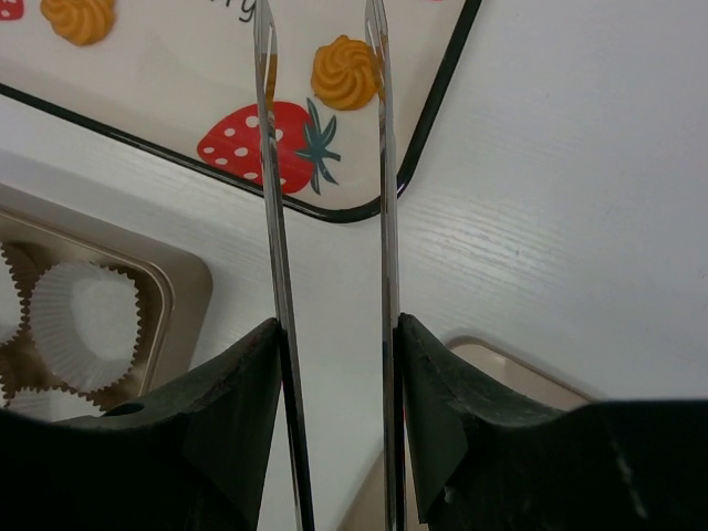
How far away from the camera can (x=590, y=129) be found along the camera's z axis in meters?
0.257

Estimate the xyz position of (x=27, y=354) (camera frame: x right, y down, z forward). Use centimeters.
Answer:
(-22.2, 5.8, 29.2)

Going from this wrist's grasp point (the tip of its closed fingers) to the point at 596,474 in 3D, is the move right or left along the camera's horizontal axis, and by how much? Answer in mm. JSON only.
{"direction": "right", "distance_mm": 24}

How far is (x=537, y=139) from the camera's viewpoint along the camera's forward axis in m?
0.259

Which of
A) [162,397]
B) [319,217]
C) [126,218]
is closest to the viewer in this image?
[162,397]

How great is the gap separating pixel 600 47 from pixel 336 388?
26.0 centimetres

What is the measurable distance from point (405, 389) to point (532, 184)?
0.592 feet

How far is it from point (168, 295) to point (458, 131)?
0.189m

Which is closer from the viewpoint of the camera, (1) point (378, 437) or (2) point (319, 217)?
(2) point (319, 217)

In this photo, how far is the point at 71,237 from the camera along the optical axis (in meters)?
0.227

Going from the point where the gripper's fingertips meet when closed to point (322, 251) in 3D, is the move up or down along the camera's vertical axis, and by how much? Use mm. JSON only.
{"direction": "up", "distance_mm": 30}

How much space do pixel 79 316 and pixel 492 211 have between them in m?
0.273

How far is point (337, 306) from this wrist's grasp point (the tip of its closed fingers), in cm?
13.0

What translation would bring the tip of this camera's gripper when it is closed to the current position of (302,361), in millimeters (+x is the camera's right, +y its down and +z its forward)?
(-29, 41, 135)

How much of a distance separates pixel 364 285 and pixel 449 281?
53mm

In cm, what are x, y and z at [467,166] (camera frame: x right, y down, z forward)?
(6.7, -6.1, 26.3)

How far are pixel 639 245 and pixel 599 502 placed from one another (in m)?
0.276

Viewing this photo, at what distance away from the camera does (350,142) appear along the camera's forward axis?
0.264 meters

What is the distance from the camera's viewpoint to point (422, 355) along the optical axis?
0.342ft

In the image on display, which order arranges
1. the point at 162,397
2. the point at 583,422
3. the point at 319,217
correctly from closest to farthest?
the point at 583,422
the point at 162,397
the point at 319,217

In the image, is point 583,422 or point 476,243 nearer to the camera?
point 583,422

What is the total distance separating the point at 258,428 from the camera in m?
0.109

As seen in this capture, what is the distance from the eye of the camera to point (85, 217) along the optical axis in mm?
276

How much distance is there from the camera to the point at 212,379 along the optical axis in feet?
0.293

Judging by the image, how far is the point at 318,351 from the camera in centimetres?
28.3

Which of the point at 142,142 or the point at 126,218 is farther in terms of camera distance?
the point at 126,218

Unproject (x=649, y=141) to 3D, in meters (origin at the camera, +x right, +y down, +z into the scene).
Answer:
(0.173, -0.075, 0.255)
